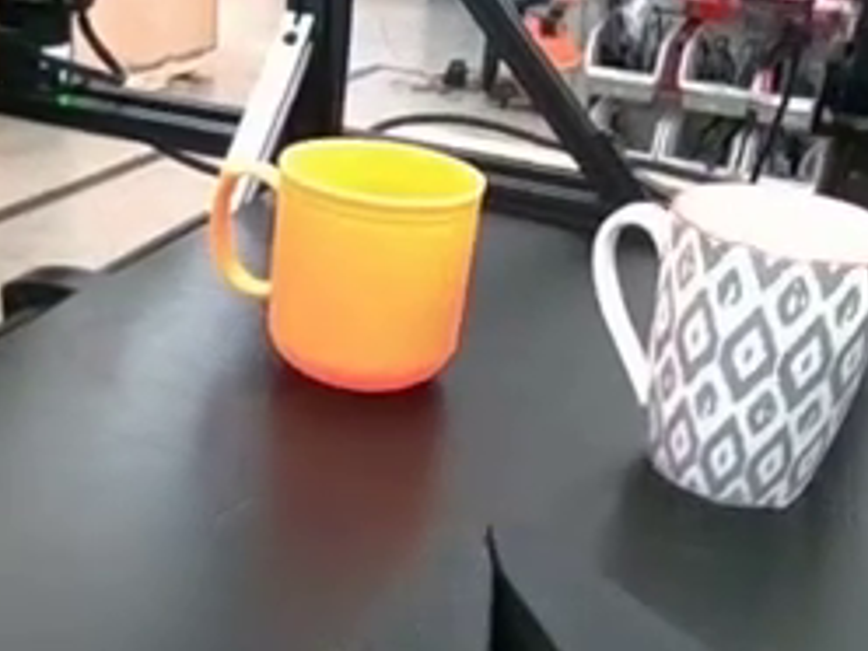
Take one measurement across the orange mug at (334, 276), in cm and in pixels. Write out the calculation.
True span ≈ 11.3 cm
Edge pixels: (317, 381), (357, 142)
Apparent span = √((357 − 317)² + (381 − 142)²) = 242 px
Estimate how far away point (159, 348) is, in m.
0.52
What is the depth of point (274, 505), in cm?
41.1
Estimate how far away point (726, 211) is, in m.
0.44
